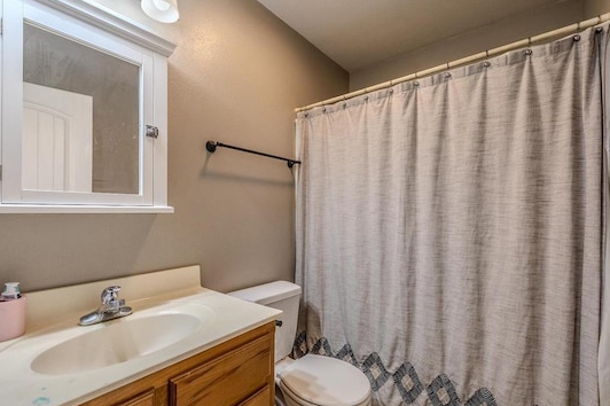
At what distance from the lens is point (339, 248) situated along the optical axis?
1737mm

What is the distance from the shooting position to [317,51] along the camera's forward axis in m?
2.13

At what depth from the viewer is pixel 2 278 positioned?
0.85 meters

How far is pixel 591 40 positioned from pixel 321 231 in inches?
55.6

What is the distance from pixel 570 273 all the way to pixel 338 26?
1.76 meters

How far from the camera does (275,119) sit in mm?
1793

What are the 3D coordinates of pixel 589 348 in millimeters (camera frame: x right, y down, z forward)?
(1045, 535, 1081)

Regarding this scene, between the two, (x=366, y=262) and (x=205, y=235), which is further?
(x=366, y=262)

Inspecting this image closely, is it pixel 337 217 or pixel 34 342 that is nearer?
pixel 34 342

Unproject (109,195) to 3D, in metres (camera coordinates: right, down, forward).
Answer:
(-0.68, -0.03, 0.99)

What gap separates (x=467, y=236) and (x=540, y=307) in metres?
0.38

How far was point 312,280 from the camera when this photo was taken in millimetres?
1824

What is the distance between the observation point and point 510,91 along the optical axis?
1.28 metres

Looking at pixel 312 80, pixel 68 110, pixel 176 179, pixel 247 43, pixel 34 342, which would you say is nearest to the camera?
pixel 34 342

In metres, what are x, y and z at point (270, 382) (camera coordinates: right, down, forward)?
(-0.12, 0.61, 0.96)

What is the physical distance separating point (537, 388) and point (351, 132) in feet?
4.79

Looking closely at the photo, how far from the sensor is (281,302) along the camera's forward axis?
1519mm

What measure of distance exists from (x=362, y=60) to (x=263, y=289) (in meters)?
1.85

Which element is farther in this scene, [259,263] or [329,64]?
[329,64]

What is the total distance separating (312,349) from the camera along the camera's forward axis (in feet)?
5.97

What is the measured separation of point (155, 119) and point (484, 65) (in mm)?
1429

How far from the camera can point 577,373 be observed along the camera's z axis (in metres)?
1.13

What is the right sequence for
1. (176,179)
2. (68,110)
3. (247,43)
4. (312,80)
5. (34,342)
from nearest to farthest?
(34,342)
(68,110)
(176,179)
(247,43)
(312,80)
